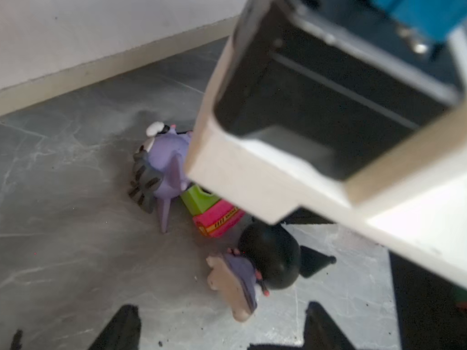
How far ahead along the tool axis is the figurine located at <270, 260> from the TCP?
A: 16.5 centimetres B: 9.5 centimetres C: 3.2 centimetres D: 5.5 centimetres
D
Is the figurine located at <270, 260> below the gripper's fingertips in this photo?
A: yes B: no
B
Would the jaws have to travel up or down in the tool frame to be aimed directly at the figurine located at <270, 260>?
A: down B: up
A
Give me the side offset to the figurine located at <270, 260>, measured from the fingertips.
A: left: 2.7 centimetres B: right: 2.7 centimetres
B
